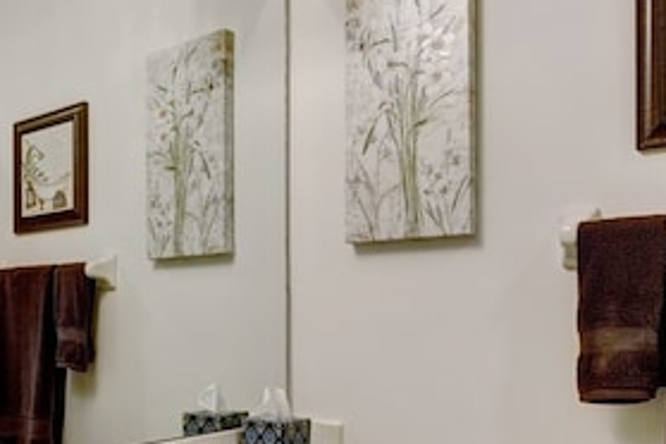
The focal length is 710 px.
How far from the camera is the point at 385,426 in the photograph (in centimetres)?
160

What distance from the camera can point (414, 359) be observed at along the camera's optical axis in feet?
5.18

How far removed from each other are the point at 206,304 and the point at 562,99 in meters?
0.86

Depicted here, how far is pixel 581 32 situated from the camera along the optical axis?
148cm

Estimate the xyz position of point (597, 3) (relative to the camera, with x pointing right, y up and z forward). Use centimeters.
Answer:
(48, 39, 147)

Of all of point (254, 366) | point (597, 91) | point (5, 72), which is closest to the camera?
point (5, 72)

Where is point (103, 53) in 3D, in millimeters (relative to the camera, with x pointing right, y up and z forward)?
(-479, 341, 1484)

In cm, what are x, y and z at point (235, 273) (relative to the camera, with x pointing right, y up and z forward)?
(-24, -13, 171)

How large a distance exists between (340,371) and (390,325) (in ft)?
0.58

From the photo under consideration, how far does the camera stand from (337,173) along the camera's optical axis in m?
1.75

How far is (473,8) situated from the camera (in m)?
1.59

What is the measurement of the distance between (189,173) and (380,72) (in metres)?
0.48

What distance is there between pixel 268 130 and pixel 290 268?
1.15 feet

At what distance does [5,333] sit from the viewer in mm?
1205

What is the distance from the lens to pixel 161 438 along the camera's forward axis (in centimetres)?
146

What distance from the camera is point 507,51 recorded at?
155cm

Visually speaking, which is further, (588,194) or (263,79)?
(263,79)

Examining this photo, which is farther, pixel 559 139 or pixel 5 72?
pixel 559 139

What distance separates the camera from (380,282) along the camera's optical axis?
5.41 ft

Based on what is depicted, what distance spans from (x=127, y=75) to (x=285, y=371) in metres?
0.79

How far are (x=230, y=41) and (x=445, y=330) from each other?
2.79 feet

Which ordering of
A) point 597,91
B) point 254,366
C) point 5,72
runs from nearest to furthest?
point 5,72
point 597,91
point 254,366

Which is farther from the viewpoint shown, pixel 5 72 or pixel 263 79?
pixel 263 79
